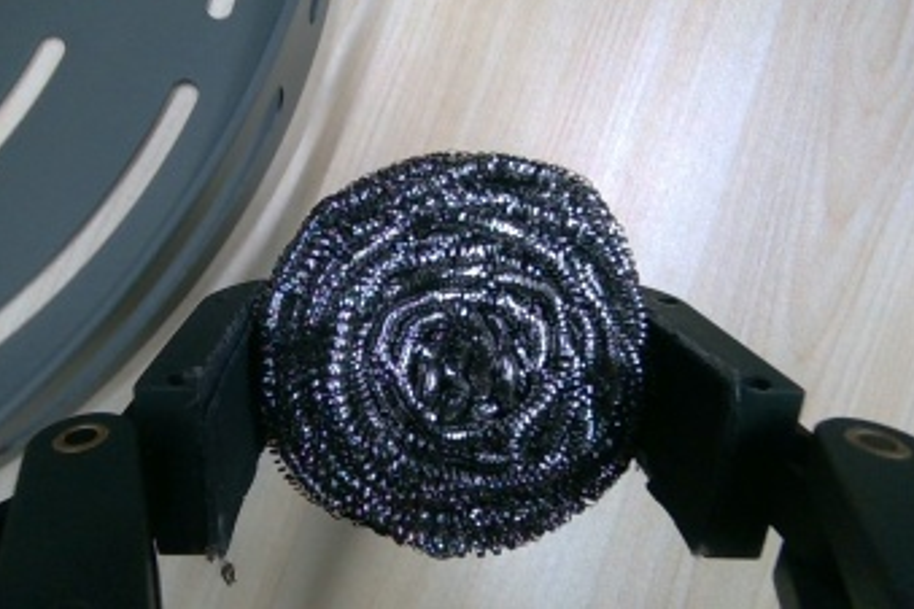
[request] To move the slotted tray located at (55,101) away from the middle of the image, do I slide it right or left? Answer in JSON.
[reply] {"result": "left"}
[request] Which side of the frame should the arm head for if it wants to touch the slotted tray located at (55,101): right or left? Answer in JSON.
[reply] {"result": "left"}
